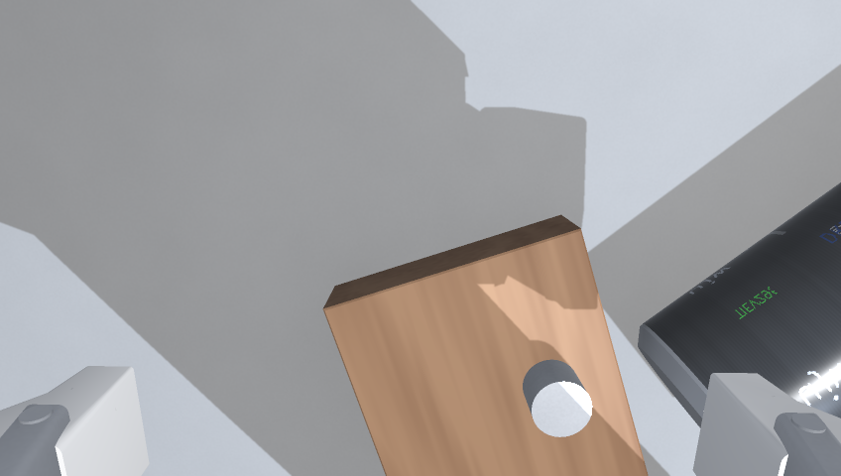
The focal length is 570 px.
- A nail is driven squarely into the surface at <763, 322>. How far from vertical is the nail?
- 52 deg
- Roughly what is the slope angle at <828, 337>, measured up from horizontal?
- 31 deg
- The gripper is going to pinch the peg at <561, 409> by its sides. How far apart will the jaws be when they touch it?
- 1.6 centimetres
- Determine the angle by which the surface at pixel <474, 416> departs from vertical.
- 90 deg
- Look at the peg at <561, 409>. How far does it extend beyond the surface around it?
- 1.3 centimetres
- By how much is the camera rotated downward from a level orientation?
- 78 deg
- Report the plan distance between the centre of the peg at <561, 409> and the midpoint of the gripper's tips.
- 3.9 centimetres
